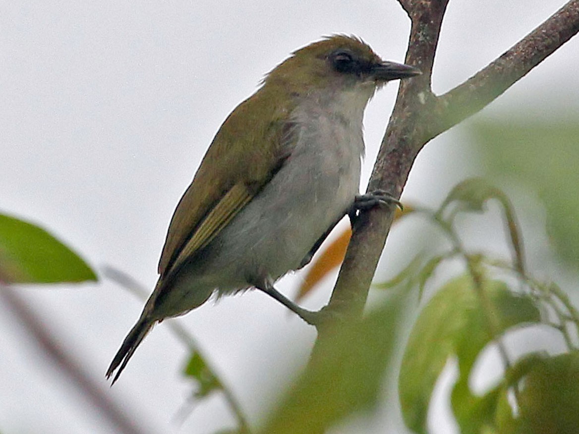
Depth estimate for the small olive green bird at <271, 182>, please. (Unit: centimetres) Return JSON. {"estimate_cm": 38.9}
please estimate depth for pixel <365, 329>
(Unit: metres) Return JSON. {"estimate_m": 0.178}
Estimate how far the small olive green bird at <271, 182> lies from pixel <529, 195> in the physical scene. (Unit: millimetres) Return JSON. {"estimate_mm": 209}
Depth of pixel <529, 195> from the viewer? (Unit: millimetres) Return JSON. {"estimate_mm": 184}
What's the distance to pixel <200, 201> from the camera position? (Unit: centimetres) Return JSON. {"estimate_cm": 39.1}
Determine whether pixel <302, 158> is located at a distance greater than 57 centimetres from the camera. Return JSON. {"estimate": false}
